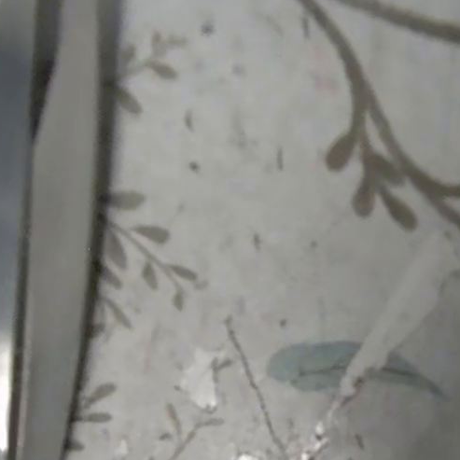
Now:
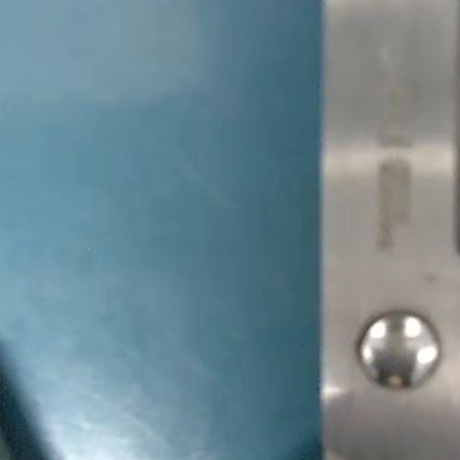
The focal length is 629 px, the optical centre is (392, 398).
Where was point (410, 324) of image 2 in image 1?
moved
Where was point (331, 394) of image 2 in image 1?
moved
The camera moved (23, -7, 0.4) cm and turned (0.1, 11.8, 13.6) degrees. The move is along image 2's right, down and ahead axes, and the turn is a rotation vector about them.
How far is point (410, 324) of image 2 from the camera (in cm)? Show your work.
Same point in image 1: it moved, so can't triangulate
Depth by eye ~ 7.9 cm
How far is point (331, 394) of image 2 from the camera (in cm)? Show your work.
Same point in image 1: it moved, so can't triangulate
Depth by eye ~ 8.0 cm
